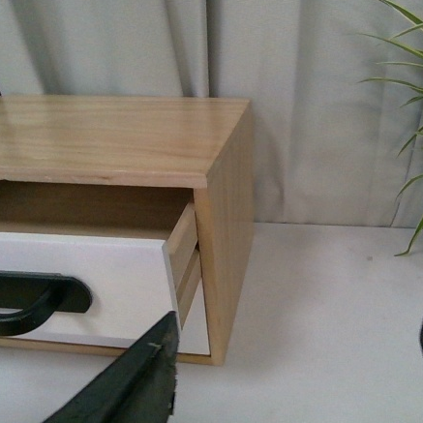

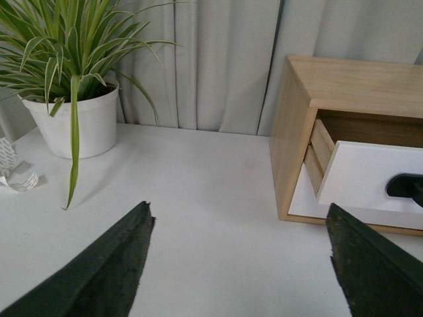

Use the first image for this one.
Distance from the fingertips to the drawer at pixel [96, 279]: 18 centimeters.
